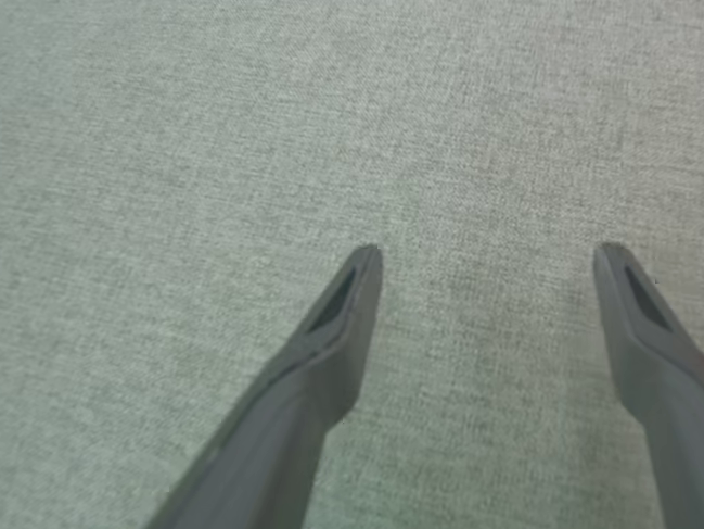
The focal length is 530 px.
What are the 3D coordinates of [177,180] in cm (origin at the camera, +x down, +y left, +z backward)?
(-2.3, 4.7, -15.9)

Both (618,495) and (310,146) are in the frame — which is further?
(310,146)

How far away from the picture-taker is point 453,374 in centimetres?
11.8

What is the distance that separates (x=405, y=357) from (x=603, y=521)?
5.4 cm

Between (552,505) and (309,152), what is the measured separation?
10.9cm

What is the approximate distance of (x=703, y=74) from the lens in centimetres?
13.4

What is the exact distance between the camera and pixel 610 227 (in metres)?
0.121

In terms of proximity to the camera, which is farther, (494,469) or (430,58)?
(430,58)

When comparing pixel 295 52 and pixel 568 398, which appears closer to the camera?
pixel 568 398

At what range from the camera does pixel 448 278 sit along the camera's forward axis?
0.417 ft

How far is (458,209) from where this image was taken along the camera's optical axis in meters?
0.134

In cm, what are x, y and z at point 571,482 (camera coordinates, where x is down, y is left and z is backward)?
(4.6, -4.5, -10.2)

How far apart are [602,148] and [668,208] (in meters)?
0.025

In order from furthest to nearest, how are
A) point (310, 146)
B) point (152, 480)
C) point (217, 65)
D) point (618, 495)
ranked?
point (217, 65), point (310, 146), point (152, 480), point (618, 495)

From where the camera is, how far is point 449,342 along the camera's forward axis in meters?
0.121

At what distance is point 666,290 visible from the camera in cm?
11.1

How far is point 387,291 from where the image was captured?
13.0 centimetres

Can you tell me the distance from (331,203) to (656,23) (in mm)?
118

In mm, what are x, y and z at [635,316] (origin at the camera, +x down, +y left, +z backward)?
(9, -46, -79)

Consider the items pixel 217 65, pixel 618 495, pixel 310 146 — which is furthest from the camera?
pixel 217 65

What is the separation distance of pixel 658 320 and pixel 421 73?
0.108m

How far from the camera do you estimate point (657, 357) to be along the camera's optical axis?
71mm

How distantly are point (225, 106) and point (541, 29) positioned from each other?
101 millimetres
